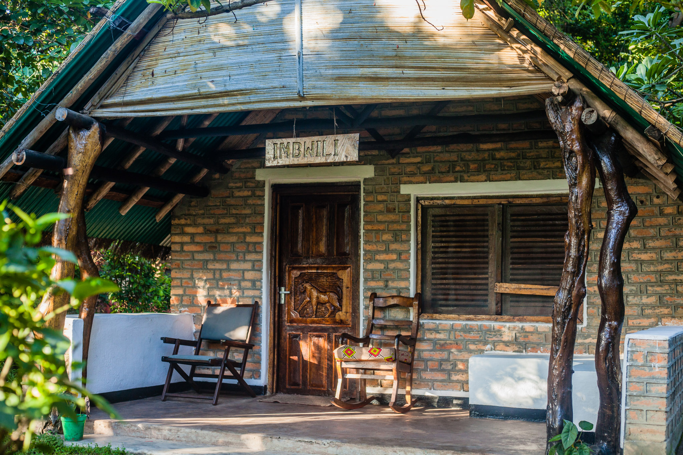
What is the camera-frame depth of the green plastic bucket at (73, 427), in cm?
430.5
